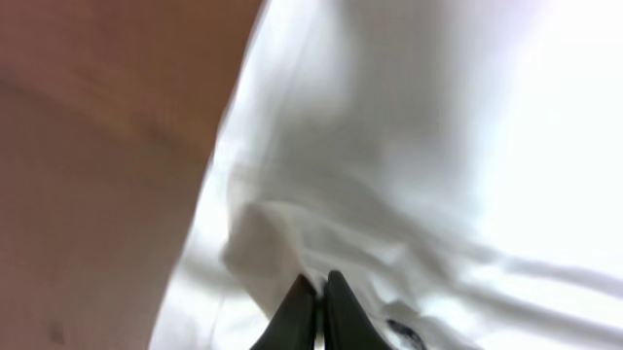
camera range to the spot at (238, 19): 14.6 centimetres.
the spot at (298, 77) depth estimate: 15.0 centimetres.
range to the spot at (290, 200): 15.4 centimetres.
the spot at (53, 45) depth (from camera): 14.4 centimetres.
the spot at (298, 215) depth: 15.4 centimetres.
depth to the spot at (55, 325): 14.8 centimetres.
the spot at (298, 77) ↔ the spot at (238, 19) distance: 3.8 centimetres.
